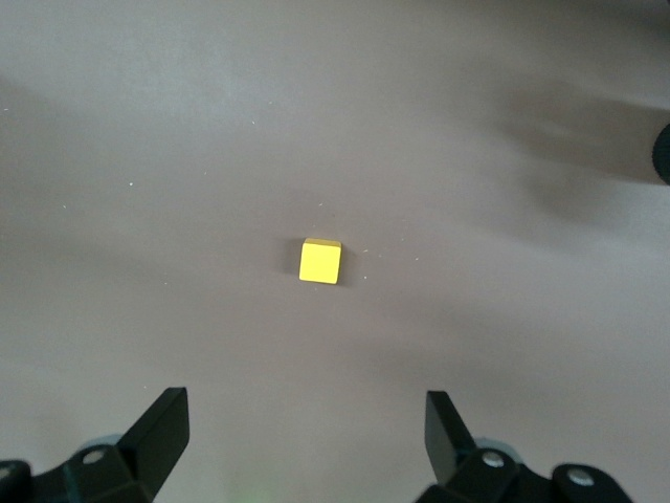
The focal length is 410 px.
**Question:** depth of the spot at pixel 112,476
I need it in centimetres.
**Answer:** About 10 centimetres

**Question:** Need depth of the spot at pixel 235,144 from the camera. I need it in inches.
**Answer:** About 21 inches

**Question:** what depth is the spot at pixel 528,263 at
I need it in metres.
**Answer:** About 0.57 metres

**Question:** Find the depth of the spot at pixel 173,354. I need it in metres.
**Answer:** About 0.60 metres

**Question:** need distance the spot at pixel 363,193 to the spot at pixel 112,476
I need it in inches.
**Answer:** About 19 inches

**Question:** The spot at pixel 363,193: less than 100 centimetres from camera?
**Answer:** Yes

